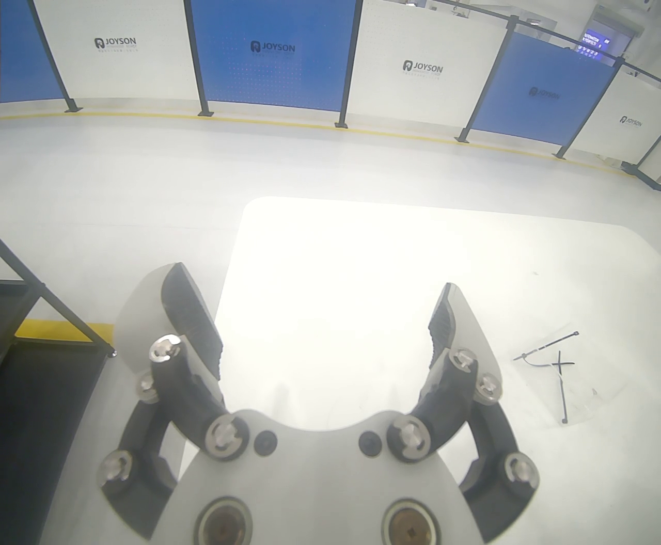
distance from camera to the spot at pixel (96,217): 142 centimetres
range the spot at pixel (589,231) to the spot at pixel (268,263): 74 centimetres
distance to the spot at pixel (548,202) minus distance to the spot at pixel (589,231): 160 centimetres
